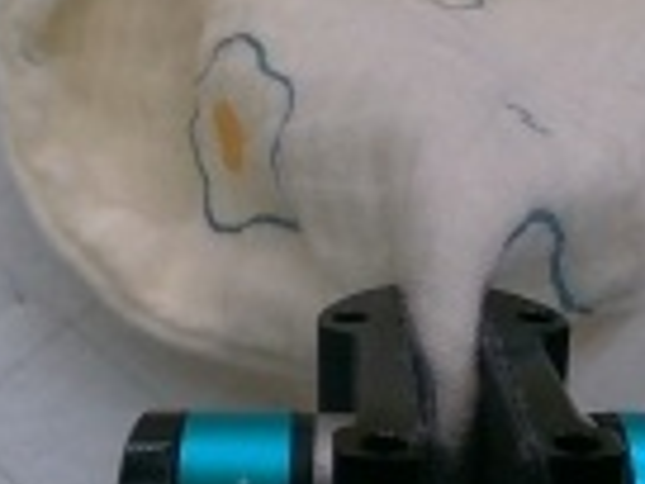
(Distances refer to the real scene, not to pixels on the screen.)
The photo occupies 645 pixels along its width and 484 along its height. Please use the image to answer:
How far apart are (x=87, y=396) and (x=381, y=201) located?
1.92 inches

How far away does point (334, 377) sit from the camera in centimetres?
9.4

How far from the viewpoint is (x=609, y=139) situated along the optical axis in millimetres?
124

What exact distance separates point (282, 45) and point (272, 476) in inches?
2.28

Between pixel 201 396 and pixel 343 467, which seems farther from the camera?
pixel 201 396

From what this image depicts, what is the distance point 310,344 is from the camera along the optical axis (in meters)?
0.112

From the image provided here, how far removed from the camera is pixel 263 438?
0.083 metres

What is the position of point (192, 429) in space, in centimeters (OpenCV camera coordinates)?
(-1.1, 1.6, 8.4)

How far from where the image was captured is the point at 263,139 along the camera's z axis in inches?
4.59

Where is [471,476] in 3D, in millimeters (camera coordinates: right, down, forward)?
(13, 21, 90)

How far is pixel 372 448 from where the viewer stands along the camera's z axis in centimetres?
7.8

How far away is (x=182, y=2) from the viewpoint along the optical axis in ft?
0.511

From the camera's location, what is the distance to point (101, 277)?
4.91 inches

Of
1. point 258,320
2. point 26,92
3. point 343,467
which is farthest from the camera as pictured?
point 26,92

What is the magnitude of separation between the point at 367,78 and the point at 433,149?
0.014 m

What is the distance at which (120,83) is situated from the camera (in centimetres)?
14.7

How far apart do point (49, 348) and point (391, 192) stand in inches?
2.23

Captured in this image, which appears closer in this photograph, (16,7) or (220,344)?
(220,344)

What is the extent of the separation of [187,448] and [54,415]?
54mm

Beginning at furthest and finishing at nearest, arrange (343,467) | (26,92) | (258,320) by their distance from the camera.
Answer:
(26,92) > (258,320) > (343,467)

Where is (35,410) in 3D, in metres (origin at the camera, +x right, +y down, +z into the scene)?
(-0.037, 0.022, 0.131)

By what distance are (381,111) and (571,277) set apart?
33 mm
